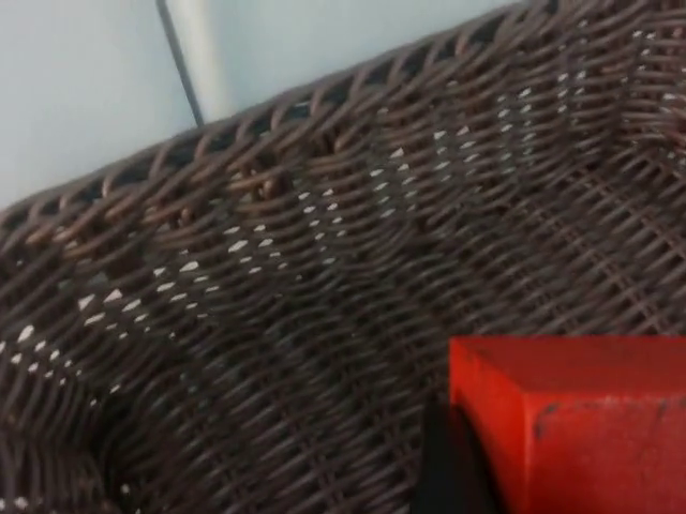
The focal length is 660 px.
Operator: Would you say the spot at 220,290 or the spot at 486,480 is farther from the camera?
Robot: the spot at 220,290
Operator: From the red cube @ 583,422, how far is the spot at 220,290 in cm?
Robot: 13.7 centimetres
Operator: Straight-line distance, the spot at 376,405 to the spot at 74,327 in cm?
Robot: 8.9 centimetres
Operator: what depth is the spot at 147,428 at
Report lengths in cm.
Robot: 19.5 centimetres
